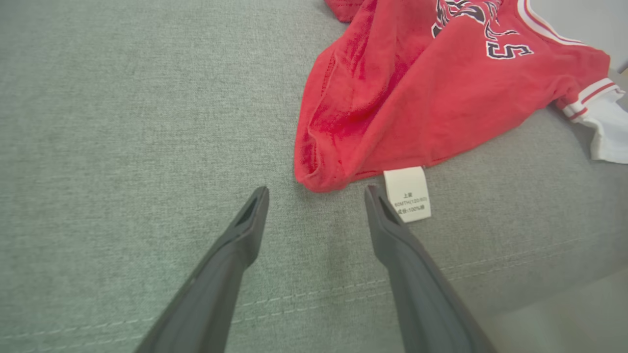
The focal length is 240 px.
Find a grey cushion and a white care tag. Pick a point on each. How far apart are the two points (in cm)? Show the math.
Grey cushion: pixel (151, 86), depth ≈ 14.2 cm
White care tag: pixel (406, 184), depth ≈ 14.3 cm
Offset in the image plane ≈ 16.7 cm
Depth offset = 14.3 - 14.2 = 0.1 cm
Total distance = √(offset in the image plane² + depth offset²) = √(16.7² + 0.1²) = 16.7 cm
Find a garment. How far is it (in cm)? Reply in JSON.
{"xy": [439, 70], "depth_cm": 17.2}
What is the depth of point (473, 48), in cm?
21.0
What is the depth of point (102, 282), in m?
0.10
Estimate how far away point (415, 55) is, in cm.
17.5
